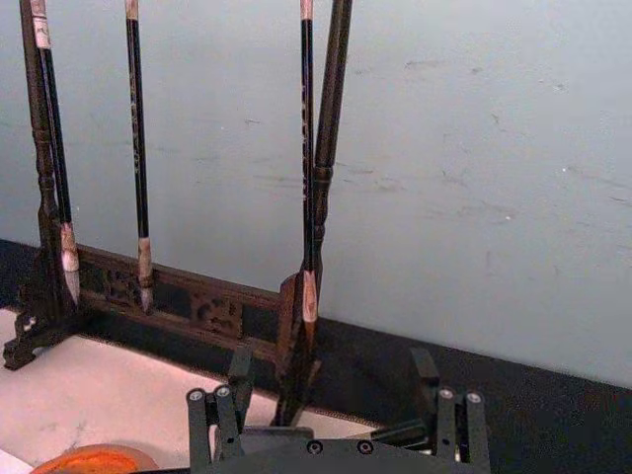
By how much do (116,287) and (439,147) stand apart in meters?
0.33

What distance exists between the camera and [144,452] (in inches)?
10.29

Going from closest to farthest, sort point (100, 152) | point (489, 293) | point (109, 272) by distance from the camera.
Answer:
point (109, 272) → point (489, 293) → point (100, 152)

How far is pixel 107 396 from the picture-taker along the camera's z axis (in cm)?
32.6

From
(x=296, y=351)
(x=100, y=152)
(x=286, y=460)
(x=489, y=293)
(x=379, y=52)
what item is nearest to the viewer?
(x=286, y=460)

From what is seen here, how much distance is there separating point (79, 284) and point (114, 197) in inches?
8.13

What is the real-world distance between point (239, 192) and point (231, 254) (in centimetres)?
8.2

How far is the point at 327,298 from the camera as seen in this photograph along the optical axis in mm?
468

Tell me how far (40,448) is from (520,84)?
1.578 feet

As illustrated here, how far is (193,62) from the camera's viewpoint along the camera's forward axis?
43.1 centimetres

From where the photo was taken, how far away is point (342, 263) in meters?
0.45

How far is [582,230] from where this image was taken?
1.186 feet

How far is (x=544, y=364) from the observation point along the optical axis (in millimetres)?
411

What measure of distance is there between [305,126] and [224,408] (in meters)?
0.17

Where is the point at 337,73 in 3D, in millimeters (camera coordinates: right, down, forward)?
(14, -98, 232)

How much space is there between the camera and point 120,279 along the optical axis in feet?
1.13

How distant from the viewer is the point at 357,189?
417 mm

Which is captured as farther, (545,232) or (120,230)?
(120,230)

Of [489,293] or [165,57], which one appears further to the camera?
[165,57]

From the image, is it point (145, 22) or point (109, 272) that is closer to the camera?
point (109, 272)

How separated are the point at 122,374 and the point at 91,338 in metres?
0.07

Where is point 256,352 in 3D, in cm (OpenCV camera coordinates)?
(-4.6, 9.2, 31.0)

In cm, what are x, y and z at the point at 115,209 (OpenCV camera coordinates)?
(-27.3, -3.8, 53.0)
